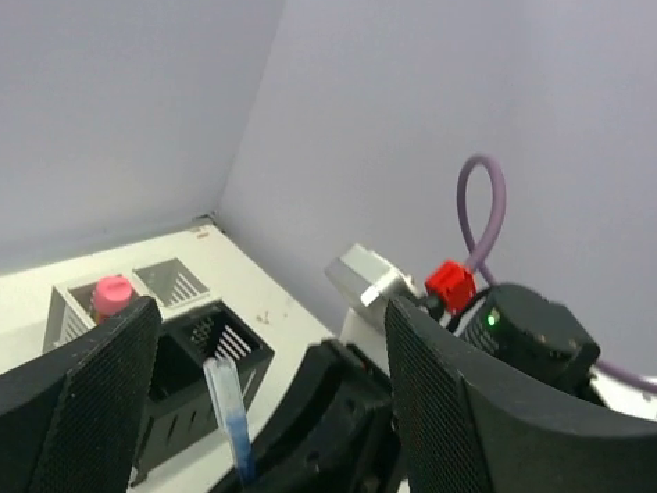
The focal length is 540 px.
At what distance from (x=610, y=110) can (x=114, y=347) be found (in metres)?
0.74

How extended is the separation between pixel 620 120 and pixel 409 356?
699mm

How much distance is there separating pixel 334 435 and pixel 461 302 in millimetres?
89

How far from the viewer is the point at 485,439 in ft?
0.24

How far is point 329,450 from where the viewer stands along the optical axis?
0.856 ft

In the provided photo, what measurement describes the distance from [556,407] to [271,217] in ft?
3.34

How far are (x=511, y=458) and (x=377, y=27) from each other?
0.88 meters

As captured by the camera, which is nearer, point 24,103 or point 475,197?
point 24,103

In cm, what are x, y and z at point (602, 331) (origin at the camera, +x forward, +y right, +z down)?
(76.1, 37.4, 11.6)

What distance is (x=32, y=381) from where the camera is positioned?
0.09 meters

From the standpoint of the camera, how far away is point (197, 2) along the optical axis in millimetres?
802

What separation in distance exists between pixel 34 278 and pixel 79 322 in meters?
0.24

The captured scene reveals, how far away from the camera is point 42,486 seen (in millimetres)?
78

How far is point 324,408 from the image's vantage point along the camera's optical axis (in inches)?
11.38

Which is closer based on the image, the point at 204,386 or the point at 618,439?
the point at 618,439

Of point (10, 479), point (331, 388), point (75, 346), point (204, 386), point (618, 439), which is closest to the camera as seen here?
point (618, 439)

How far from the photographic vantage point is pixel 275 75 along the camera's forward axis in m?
1.00

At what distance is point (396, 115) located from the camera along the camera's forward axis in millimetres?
875

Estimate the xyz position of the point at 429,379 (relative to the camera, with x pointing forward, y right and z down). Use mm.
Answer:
(101, 19, 25)

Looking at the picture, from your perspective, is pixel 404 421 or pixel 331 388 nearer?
pixel 404 421

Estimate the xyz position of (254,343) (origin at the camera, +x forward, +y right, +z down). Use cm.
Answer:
(69.3, -9.5, 12.5)

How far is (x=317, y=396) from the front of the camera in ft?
0.94

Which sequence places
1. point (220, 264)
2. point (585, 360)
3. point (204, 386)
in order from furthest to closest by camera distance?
point (220, 264) > point (204, 386) > point (585, 360)
